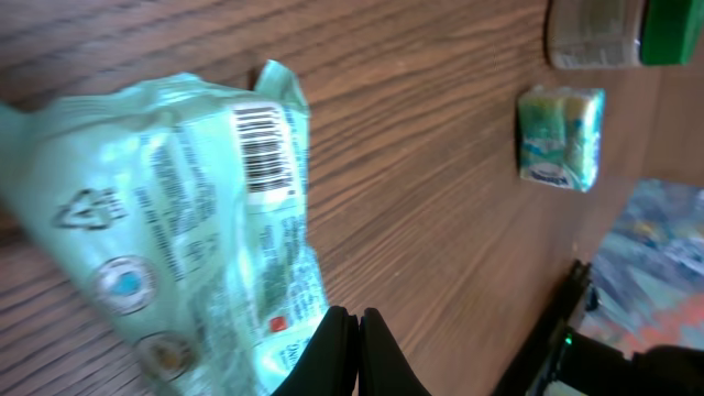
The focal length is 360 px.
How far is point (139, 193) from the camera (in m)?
0.080
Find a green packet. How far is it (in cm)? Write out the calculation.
Location: (188, 221)
Edge pixels: (44, 249), (305, 224)
Apparent size = √((305 - 44)² + (249 - 224)²) = 262 px
Actual size ≈ 6.8 cm
Distance = focal length · actual size / apparent size = 360 · 6.8 / 262 = 9.3 cm
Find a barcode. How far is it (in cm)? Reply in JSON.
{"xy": [265, 149], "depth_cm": 10.4}
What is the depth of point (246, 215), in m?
0.104
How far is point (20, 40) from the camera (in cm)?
8.2
